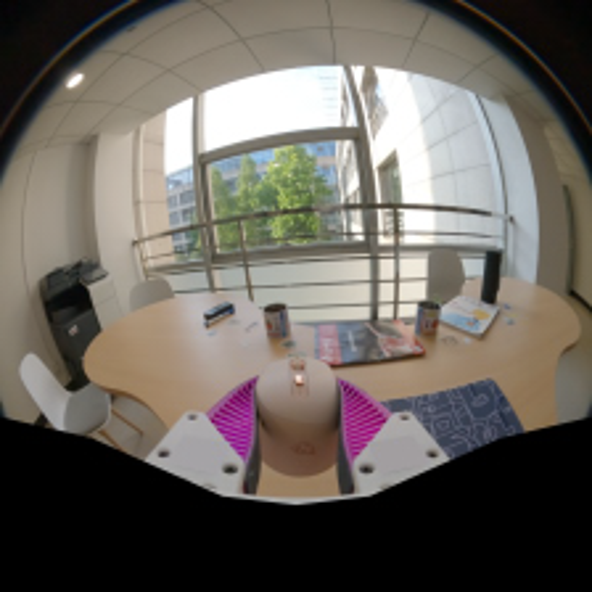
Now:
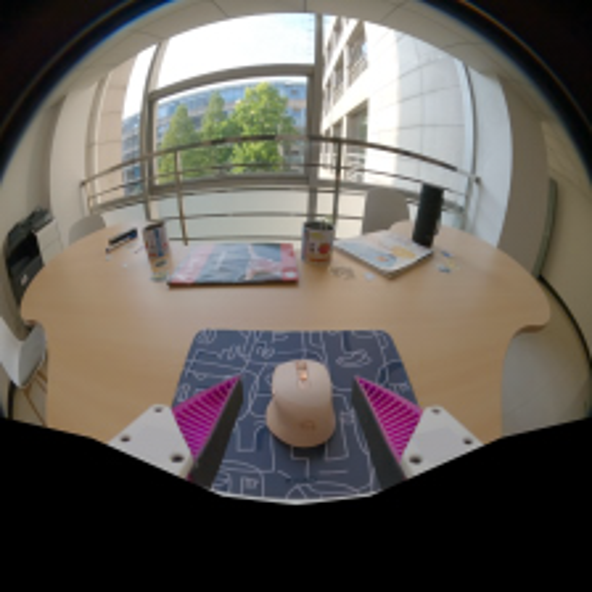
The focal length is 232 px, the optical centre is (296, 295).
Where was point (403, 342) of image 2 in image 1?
[501, 382]
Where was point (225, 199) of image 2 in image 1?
[292, 270]
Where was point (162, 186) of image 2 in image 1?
[225, 255]
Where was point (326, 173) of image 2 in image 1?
[385, 239]
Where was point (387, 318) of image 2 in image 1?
[488, 369]
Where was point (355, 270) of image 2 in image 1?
[457, 337]
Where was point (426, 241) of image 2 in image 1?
[492, 299]
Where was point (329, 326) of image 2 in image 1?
[458, 383]
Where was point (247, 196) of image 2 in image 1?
[313, 267]
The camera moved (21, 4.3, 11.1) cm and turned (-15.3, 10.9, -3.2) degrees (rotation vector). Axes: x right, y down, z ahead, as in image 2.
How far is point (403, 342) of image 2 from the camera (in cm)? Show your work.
In image 1: (501, 382)
Lens distortion: too large to triangulate
Depth ≈ 33.6 cm
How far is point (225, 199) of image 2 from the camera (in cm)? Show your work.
In image 1: (292, 270)
Lens distortion: too large to triangulate
Depth ≈ 177.0 cm
